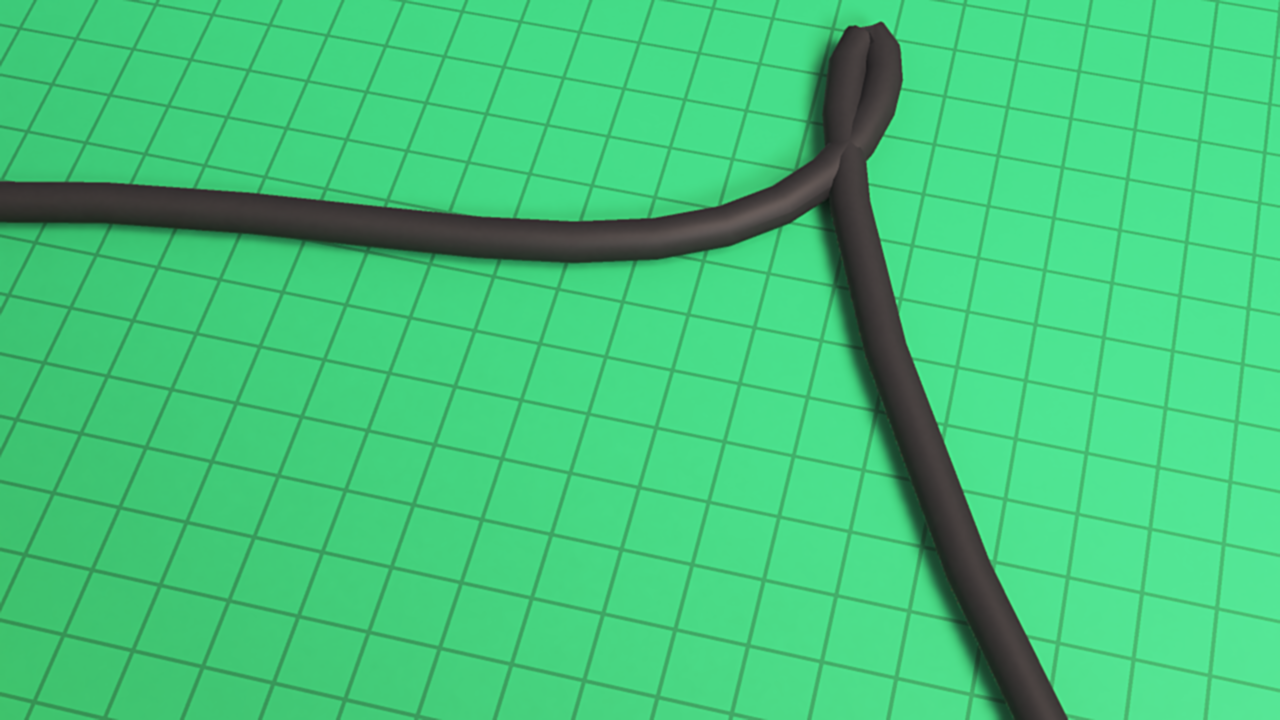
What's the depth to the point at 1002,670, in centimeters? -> 24.5 cm
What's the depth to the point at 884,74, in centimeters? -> 29.5 cm
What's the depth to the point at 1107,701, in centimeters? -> 24.8 cm
